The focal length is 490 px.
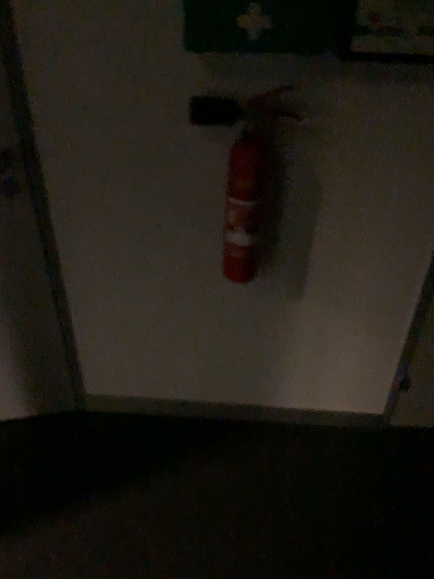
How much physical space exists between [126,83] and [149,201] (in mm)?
321

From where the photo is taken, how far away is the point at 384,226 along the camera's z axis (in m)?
1.42

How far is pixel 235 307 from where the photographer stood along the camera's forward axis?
5.30 ft

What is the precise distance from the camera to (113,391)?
1861 millimetres

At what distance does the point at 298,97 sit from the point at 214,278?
23.3 inches

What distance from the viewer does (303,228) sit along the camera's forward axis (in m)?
1.43

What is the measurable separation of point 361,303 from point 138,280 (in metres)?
0.72

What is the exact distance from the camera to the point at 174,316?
1.65 meters

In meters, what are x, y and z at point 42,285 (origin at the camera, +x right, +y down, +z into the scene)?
(-0.55, 0.01, 1.57)

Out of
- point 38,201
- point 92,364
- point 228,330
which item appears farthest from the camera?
point 92,364

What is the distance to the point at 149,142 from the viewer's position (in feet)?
4.28

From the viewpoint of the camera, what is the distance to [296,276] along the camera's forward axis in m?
1.53

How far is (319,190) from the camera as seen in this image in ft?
4.48

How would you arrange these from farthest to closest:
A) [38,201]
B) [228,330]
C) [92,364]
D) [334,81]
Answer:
[92,364], [228,330], [38,201], [334,81]

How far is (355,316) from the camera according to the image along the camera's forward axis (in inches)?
63.5

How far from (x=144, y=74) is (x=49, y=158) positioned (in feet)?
1.16

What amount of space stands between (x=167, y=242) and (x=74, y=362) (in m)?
0.62

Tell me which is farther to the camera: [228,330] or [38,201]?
[228,330]

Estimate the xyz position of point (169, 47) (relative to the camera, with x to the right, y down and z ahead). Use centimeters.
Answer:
(-11, -56, 117)

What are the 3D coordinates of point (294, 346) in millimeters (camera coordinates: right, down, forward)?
(269, 217, 1696)

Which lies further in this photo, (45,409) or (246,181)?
(45,409)

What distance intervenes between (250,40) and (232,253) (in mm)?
552
